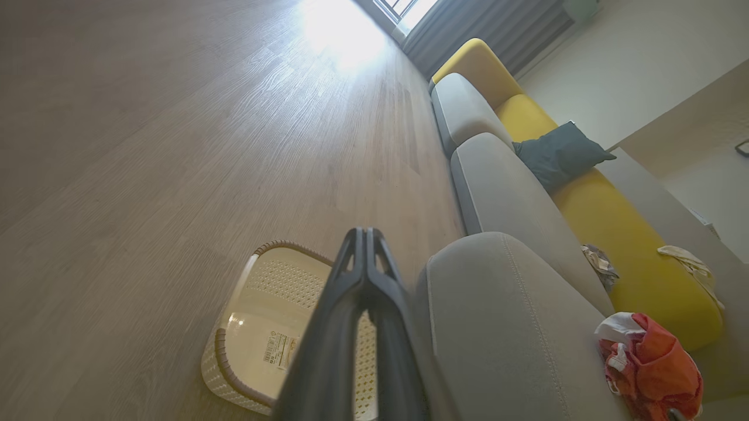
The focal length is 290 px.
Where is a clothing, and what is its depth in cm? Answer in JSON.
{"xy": [653, 369], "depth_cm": 45.8}
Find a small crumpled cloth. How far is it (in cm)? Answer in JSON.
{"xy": [598, 262], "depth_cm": 114.1}
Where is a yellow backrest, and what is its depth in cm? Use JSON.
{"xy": [614, 234], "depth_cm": 130.8}
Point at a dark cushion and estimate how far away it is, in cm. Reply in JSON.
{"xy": [559, 155], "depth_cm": 164.4}
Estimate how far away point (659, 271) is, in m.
1.115
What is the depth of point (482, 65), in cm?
243.7
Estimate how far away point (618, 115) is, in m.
1.902
